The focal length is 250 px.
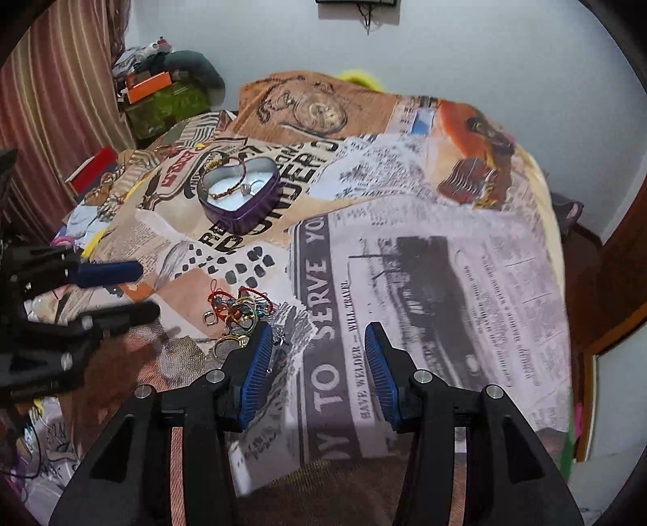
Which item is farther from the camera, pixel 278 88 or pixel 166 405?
pixel 278 88

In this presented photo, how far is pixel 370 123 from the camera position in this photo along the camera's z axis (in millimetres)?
527

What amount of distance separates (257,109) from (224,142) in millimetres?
113

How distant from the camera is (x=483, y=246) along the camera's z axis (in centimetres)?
21.6

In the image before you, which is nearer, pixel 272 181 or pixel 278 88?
pixel 272 181

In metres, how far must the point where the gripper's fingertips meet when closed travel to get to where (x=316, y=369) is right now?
0.02

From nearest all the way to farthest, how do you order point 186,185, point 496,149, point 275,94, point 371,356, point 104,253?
point 371,356 < point 104,253 < point 186,185 < point 496,149 < point 275,94

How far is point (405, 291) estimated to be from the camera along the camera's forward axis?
0.18 m

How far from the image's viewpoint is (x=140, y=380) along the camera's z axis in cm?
11.6

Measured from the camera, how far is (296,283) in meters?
0.18

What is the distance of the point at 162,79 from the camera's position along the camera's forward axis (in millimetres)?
923

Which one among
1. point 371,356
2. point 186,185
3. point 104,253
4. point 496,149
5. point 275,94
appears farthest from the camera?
point 275,94

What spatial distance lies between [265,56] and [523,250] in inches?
62.55

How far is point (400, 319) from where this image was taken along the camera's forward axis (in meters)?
0.16

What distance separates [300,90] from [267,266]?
53.3cm

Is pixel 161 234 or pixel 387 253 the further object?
pixel 161 234

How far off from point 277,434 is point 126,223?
345mm

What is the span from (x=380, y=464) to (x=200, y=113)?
1927 millimetres

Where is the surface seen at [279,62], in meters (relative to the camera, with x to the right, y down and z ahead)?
(-0.212, -1.198, 1.084)

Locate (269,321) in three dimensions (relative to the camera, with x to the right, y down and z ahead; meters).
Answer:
(-0.030, 0.035, 0.159)

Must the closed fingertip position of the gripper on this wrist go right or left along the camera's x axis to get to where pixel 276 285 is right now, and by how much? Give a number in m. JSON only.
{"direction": "left", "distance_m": 0.029}

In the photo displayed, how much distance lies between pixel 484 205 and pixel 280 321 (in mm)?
306

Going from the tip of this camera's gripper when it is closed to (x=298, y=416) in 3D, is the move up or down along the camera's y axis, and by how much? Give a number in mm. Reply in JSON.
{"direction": "down", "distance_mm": 41}

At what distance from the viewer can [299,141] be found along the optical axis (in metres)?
0.48

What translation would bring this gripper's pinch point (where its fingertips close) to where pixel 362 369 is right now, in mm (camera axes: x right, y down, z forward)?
(26, 22, 5)

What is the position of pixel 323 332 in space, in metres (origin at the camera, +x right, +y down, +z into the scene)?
(0.005, 0.040, 0.152)

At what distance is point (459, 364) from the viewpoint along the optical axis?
13.9cm
